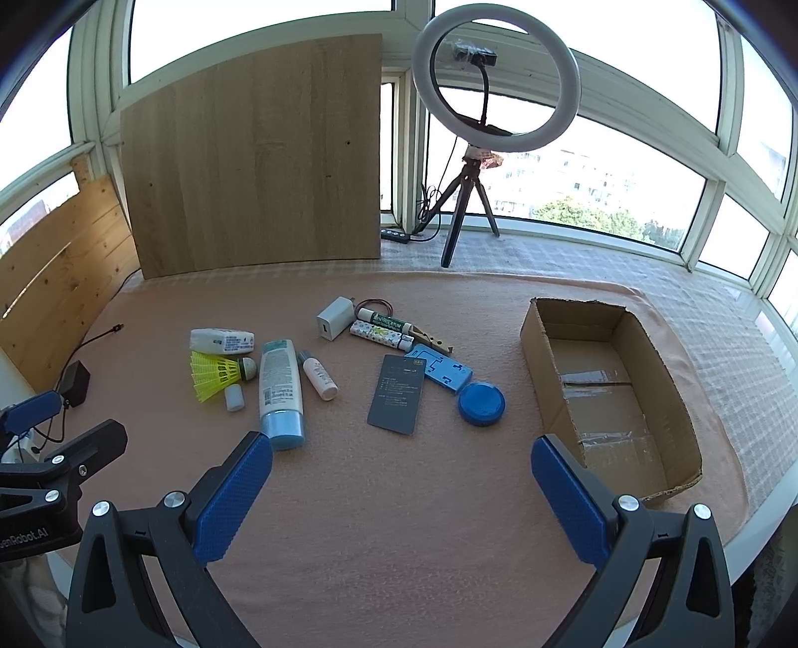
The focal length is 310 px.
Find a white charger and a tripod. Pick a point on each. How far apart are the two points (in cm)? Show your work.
White charger: at (335, 318), depth ~ 37.3 cm
Tripod: at (471, 175), depth ~ 46.8 cm
Difference in the image plane ~ 33.2 cm
Depth difference = 46.8 - 37.3 = 9.5 cm
Straight-line distance = sqrt(difference in the image plane**2 + depth difference**2) = sqrt(33.2**2 + 9.5**2) = 34.5 cm
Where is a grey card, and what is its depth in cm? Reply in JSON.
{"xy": [398, 394], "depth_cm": 33.0}
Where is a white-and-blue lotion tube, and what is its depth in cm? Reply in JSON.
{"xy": [281, 389], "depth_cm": 30.1}
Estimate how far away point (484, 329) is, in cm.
40.7
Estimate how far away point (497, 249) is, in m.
0.574
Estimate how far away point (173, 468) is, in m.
0.252
